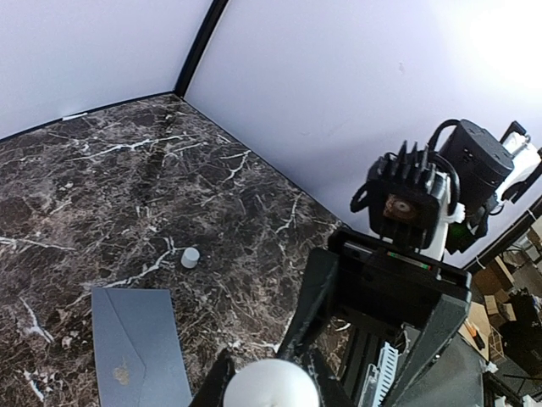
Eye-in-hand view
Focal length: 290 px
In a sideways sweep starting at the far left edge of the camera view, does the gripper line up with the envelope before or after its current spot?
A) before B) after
A)
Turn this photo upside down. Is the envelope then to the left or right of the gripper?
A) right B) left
A)
